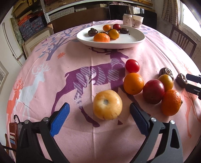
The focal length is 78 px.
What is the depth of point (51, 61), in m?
0.218
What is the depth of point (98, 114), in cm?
9.2
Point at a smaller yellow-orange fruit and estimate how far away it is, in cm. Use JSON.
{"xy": [165, 82], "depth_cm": 9.8}
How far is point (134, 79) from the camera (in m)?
0.108
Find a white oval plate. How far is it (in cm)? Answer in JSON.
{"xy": [132, 39], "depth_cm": 24.0}
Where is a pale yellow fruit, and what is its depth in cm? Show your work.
Position in the image: (107, 104)
Opposite edges: (92, 106), (122, 103)
Size in the image = sqrt((122 - 92)**2 + (106 - 103)**2) = 30 px
True size ~ 3.9 cm
Depth = focal length * true size / size in the image = 78 * 3.9 / 30 = 10.1 cm
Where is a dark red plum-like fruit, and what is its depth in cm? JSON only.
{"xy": [153, 91], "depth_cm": 9.2}
